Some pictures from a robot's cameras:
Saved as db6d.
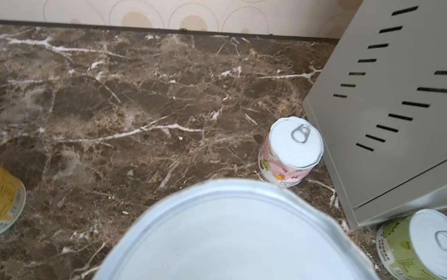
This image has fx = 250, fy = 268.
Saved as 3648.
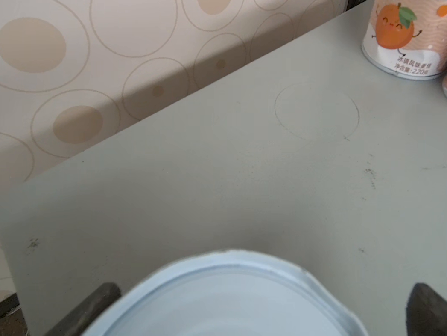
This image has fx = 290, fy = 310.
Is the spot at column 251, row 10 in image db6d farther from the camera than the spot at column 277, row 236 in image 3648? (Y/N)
Y.
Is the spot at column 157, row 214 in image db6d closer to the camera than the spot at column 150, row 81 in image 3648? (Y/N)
Y.
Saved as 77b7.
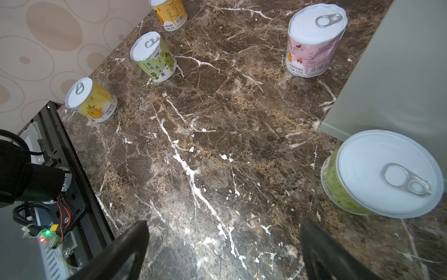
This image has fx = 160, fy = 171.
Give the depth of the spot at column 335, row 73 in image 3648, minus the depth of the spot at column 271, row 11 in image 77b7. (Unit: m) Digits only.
-0.129
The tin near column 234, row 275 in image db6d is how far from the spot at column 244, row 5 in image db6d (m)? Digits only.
0.521
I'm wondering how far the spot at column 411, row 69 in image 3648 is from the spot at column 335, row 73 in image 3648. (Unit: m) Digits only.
0.059
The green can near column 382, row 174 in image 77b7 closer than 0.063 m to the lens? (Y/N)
N.
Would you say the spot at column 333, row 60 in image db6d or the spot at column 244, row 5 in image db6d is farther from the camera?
spot at column 244, row 5 in image db6d
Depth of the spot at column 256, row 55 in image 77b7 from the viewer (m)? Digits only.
0.313
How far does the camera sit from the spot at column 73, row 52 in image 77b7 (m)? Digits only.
0.468
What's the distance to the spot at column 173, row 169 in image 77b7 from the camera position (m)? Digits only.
0.277
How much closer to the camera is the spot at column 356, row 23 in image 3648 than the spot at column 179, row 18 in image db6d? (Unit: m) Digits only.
0.246
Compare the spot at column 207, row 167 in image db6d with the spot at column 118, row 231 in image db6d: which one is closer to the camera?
spot at column 118, row 231 in image db6d
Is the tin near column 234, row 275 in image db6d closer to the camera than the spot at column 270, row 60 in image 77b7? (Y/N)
Y.
